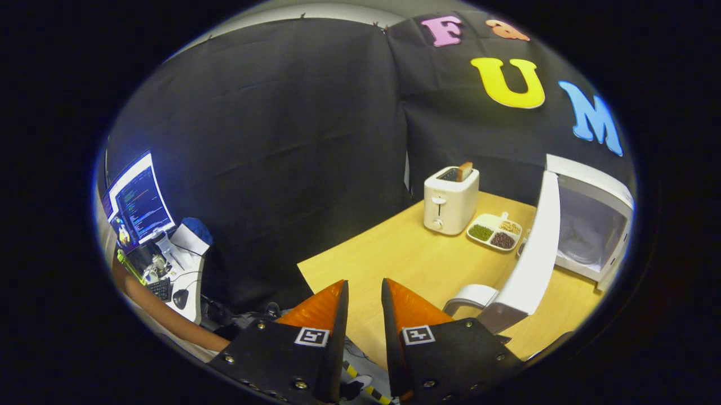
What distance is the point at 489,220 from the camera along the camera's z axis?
495 mm

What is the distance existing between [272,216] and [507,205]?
974 millimetres

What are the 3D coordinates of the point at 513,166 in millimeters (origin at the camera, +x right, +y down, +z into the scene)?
(629, -212, 575)

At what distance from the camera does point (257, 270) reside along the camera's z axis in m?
0.784

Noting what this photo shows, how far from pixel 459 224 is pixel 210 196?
920mm

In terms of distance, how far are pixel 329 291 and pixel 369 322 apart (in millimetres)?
251

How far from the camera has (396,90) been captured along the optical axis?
0.809 m

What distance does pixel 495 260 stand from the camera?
35.7 centimetres

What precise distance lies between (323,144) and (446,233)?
63.8 cm

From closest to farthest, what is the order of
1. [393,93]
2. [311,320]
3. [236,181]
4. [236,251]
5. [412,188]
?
[311,320], [236,181], [236,251], [393,93], [412,188]

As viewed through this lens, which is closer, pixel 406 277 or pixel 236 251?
pixel 406 277

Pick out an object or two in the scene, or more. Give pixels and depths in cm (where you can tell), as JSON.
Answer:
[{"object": "white toaster", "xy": [449, 201], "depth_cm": 44.3}, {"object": "wooden table", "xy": [394, 253], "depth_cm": 47.9}, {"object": "lit monitor", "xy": [138, 199]}, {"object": "white divided dish", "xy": [492, 217], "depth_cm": 50.2}, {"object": "keyboard", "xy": [160, 289]}, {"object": "white microwave", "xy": [597, 182]}]

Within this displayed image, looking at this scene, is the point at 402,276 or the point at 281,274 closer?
the point at 402,276

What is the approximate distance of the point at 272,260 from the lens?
812 mm

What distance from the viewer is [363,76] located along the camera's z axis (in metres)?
0.690

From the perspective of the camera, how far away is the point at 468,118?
2.113 ft

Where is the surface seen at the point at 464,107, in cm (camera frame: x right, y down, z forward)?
(45.5, -53.8, 63.1)

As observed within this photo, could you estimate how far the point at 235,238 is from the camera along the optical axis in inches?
26.84
